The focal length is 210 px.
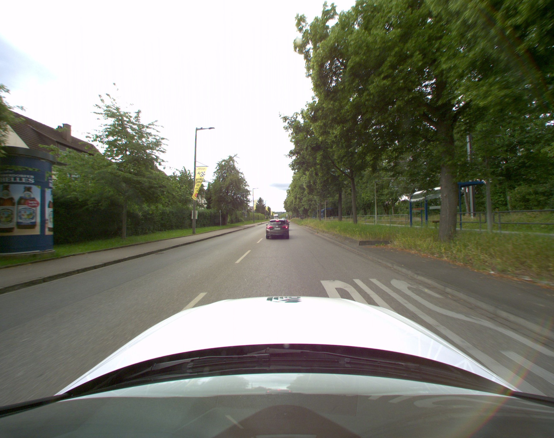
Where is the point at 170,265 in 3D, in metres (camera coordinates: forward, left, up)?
(7.38, 3.94, -1.69)

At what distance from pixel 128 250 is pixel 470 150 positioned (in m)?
15.4

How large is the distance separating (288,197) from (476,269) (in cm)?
7507

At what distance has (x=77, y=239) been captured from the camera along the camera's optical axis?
13.0 m

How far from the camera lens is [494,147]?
6913mm

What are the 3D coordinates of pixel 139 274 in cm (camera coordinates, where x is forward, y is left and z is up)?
(630, 431, -169)

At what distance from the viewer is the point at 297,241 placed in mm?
13812

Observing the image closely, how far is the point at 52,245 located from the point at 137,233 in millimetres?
10183

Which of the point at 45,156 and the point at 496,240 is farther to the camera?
the point at 45,156

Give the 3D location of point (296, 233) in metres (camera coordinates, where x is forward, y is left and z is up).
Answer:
(21.77, -1.59, -1.59)

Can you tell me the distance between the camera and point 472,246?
234 inches

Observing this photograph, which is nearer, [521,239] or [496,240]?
[521,239]

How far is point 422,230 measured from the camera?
8.91 m

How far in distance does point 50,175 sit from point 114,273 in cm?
567

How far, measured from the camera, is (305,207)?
47.4 metres

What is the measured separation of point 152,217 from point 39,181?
38.8 ft

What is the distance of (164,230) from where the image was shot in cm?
2201

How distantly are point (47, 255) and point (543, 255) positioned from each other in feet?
50.1

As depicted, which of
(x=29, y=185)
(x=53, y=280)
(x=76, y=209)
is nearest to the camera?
(x=53, y=280)

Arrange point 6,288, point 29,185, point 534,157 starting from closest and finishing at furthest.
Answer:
point 6,288 < point 29,185 < point 534,157

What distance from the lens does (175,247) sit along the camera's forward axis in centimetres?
1253

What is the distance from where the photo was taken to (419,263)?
623 cm

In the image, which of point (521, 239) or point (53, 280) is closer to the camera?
point (521, 239)
